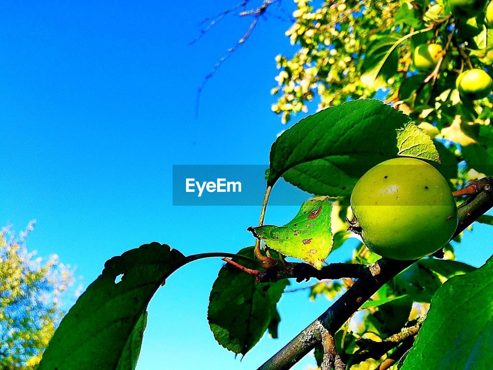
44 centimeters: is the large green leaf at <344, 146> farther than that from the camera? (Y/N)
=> N
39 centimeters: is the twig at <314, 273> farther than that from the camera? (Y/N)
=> N
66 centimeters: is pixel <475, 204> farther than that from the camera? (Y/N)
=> N
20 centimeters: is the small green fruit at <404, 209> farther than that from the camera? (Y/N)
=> Y
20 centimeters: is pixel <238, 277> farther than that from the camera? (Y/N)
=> Y
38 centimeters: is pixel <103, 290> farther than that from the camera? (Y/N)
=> N
